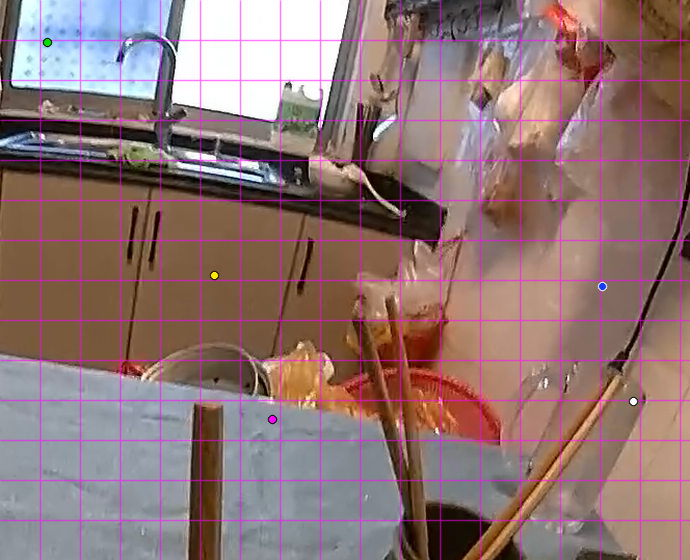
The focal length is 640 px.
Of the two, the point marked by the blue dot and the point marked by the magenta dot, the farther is the point marked by the blue dot.
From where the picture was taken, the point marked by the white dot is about 21 inches away.
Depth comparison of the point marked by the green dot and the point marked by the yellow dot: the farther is the point marked by the green dot.
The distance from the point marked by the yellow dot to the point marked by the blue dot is 37 inches.
